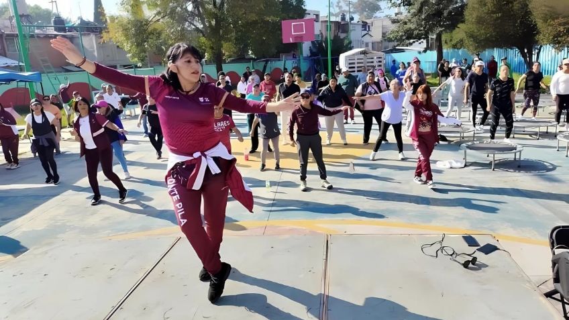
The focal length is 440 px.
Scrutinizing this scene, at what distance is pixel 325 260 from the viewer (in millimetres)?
4281

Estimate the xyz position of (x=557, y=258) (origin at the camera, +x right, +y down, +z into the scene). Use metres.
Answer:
(2.14, 0.77, 3.44)

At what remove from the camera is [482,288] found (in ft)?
11.9

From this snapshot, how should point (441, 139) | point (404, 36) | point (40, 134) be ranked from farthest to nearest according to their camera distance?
point (404, 36)
point (441, 139)
point (40, 134)

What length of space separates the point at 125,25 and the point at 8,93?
31.7ft

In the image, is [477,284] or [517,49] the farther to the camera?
[517,49]

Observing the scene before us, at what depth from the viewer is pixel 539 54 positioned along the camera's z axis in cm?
2605

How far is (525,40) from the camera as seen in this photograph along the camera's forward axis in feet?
76.7

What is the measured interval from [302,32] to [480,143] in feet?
70.2

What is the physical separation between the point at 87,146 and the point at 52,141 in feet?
7.56

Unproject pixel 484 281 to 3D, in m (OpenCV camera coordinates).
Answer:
(1.71, 1.04, 3.74)

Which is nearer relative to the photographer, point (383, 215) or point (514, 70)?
point (383, 215)

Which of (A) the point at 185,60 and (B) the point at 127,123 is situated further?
(B) the point at 127,123

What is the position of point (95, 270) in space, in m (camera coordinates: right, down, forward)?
(-1.90, 1.11, 4.41)

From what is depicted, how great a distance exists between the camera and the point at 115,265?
451cm

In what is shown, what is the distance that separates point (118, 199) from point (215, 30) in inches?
1090

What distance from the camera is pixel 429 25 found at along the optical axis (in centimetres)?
3253

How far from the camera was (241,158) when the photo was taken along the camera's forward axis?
10391mm

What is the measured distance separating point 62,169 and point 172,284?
7.88 m

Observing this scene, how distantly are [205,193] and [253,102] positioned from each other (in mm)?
877

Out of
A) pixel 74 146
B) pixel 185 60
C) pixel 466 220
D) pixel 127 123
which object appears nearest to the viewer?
pixel 185 60

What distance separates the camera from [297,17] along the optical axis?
52.8m

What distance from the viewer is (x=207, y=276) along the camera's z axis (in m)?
4.00
